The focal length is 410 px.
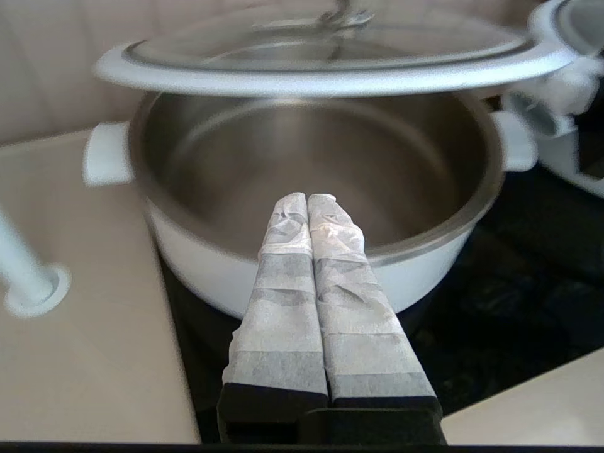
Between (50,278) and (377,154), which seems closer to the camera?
(50,278)

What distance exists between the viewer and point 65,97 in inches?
19.50

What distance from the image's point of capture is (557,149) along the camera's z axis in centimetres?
48.7

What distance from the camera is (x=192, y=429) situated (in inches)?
11.70

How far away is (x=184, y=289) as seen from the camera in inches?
14.75

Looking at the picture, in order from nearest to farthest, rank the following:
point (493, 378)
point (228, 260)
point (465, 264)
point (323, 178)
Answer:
point (228, 260) < point (493, 378) < point (465, 264) < point (323, 178)

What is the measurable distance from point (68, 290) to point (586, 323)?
479 mm

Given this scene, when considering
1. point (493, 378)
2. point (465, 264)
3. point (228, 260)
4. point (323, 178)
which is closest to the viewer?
point (228, 260)

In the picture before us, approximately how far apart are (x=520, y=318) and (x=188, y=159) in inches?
14.57

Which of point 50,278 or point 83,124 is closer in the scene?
point 50,278

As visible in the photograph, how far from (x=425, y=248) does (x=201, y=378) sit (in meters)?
0.201

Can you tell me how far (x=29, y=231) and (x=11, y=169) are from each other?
0.376 ft

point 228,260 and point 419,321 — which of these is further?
point 419,321

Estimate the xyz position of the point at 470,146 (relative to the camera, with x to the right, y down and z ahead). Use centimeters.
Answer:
(16.2, -7.7, 40.7)

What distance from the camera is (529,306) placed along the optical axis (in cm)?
39.6

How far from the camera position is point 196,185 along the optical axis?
0.436 meters

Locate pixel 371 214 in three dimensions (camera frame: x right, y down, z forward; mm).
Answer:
(74, -12, 449)

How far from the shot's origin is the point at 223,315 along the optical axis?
361 millimetres

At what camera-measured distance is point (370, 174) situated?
485mm

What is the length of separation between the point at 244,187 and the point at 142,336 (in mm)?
202

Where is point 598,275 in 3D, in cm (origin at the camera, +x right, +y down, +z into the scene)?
(29.5, 4.9, 42.6)

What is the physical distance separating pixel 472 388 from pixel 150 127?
365 mm

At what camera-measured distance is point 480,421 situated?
323 millimetres
